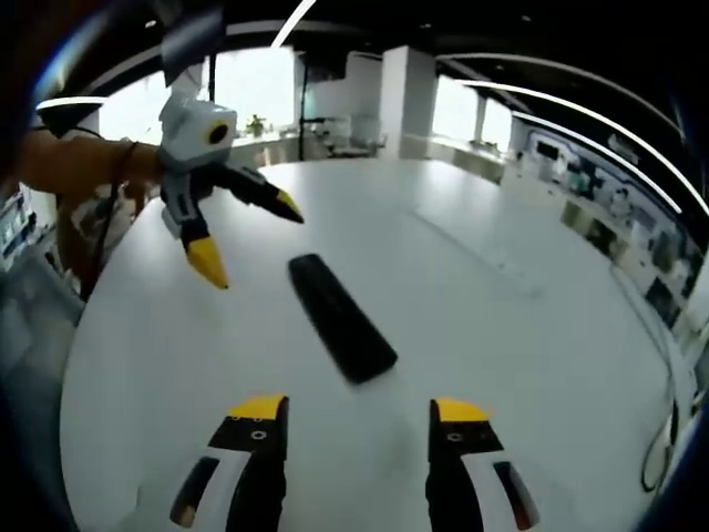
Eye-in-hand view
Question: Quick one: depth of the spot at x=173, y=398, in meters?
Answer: about 0.13 meters

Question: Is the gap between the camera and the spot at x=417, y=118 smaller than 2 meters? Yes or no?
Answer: no

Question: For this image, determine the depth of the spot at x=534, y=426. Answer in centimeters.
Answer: about 12 centimeters

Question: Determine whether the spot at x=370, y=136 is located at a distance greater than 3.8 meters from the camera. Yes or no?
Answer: no

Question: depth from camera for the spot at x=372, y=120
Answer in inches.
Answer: about 99 inches

